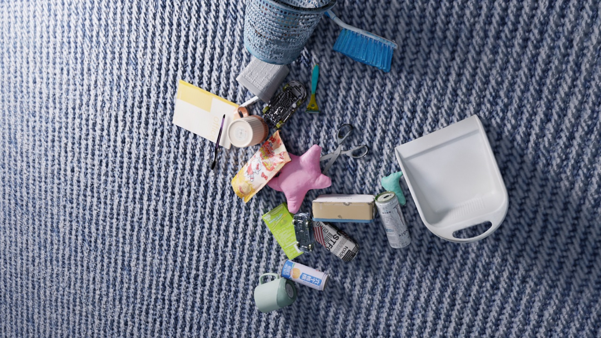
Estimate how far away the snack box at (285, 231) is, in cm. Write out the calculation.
Edge pixels: (272, 209), (300, 254)
True size ≈ 15.8 cm
Apparent size = √((300 - 272)² + (254 - 209)²) = 53 px
Focal length ≈ 430 px
Distance from the camera = focal length · true size / apparent size = 430 · 15.8 / 53 = 128.2 cm
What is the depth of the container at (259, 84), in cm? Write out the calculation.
Edge pixels: (236, 77), (285, 77)
True size ≈ 13.2 cm
Apparent size = 285 - 236 = 49 px
Distance from the camera = focal length · true size / apparent size = 430 · 13.2 / 49 = 115.8 cm
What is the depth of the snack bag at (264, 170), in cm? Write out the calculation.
Edge pixels: (284, 144), (235, 193)
True size ≈ 19.6 cm
Apparent size = √((284 - 235)² + (193 - 144)²) = 69 px
Distance from the camera = focal length · true size / apparent size = 430 · 19.6 / 69 = 122.1 cm
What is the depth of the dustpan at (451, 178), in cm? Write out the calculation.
Edge pixels: (433, 131), (478, 240)
True size ≈ 28.5 cm
Apparent size = √((478 - 433)² + (240 - 131)²) = 118 px
Distance from the camera = focal length · true size / apparent size = 430 · 28.5 / 118 = 103.9 cm
